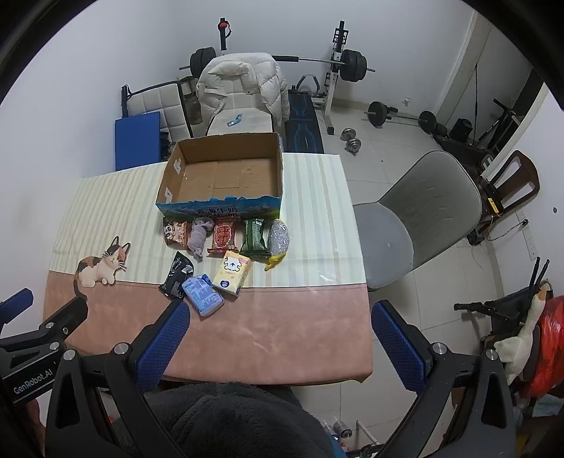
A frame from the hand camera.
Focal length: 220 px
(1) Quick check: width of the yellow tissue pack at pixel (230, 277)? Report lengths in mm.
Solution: 60
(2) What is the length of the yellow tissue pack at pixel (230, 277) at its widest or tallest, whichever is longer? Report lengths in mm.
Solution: 87
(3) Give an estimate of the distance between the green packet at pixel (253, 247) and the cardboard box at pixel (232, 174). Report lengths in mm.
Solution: 261
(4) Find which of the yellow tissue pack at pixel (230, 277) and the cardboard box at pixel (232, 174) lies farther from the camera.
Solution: cardboard box
